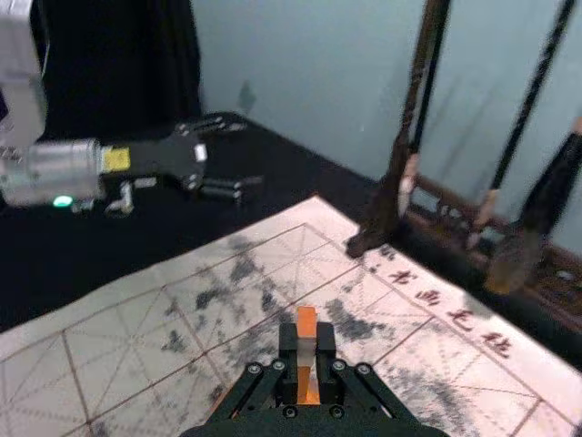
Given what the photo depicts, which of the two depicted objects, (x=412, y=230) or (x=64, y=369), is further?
(x=412, y=230)

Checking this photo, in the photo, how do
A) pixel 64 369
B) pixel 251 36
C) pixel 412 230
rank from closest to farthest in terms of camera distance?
pixel 64 369
pixel 412 230
pixel 251 36

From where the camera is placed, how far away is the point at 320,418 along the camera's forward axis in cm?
9.9

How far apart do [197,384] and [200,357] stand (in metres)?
0.026

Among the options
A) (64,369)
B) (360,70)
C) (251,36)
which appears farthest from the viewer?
(251,36)

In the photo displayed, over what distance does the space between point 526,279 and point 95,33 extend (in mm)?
866

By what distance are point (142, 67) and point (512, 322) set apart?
86.5cm

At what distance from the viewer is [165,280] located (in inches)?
15.44

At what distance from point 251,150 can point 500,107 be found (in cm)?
40.7

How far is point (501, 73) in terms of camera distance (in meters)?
0.377

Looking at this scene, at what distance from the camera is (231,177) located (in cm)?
58.3

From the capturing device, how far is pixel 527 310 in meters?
0.352

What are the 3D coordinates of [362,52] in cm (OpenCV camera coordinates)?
(10.5, -23.7, 50.8)

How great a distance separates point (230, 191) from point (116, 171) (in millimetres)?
103

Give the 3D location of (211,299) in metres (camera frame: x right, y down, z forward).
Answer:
(-0.080, 0.084, 0.372)

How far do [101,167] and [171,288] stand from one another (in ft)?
0.468

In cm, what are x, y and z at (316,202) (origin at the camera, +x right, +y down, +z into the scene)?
(4.0, -2.3, 51.6)

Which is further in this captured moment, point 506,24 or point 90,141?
point 506,24

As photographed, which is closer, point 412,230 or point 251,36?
point 412,230

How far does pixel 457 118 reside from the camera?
1.410 feet

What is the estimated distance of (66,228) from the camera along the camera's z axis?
46.8cm

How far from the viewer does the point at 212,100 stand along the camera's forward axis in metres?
0.898

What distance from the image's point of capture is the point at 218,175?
0.589 m
